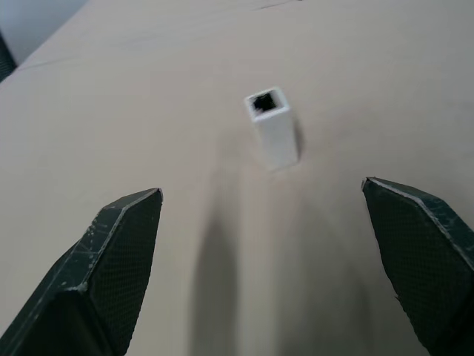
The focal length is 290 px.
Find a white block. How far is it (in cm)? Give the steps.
Pixel: (269, 109)
Edge pixels: (262, 91), (290, 164)
Size in pixels = sqrt((290 - 262)**2 + (164 - 91)**2) = 78 px
Actual size ~ 3.8 cm
Depth = focal length * actual size / size in pixels = 290 * 3.8 / 78 = 14.1 cm
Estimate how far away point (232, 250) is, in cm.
12.1
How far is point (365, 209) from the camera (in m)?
0.116
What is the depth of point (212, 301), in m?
0.109
